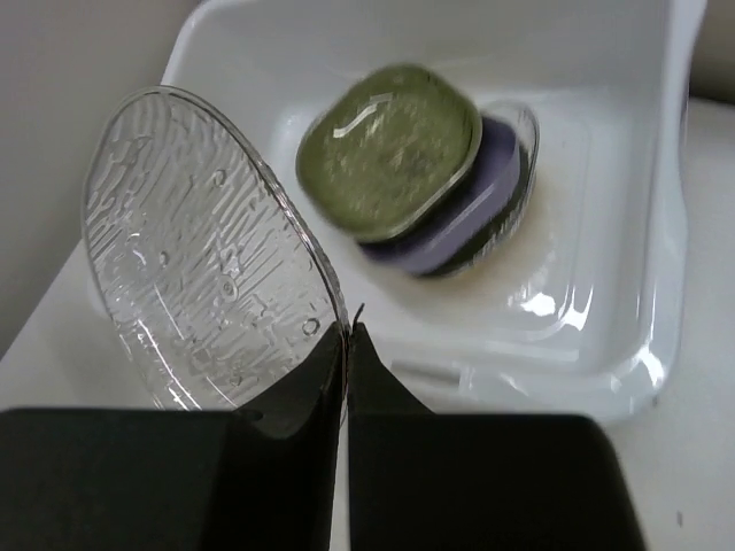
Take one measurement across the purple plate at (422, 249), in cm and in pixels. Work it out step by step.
Physical span ≈ 12.6 cm
Opposite edges: (393, 265), (517, 138)
Apparent span = sqrt((517 - 393)^2 + (265 - 138)^2) = 177 px
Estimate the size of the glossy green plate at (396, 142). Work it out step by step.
Physical span ≈ 14.3 cm
Opposite edges: (323, 215), (452, 87)
Apparent span = sqrt((452 - 323)^2 + (215 - 87)^2) = 182 px
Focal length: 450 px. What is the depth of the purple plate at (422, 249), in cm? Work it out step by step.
Distance = focal length * physical span / apparent span = 450 * 12.6 / 177 = 32.0 cm
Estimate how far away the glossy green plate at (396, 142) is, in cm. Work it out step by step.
Distance = focal length * physical span / apparent span = 450 * 14.3 / 182 = 35.4 cm
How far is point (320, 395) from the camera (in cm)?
8.6
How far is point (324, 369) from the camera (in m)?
0.10
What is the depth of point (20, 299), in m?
0.70
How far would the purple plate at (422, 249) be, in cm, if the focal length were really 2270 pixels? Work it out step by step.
Distance = focal length * physical span / apparent span = 2270 * 12.6 / 177 = 161.6 cm
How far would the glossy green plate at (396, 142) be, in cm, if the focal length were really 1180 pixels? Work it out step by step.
Distance = focal length * physical span / apparent span = 1180 * 14.3 / 182 = 92.7 cm
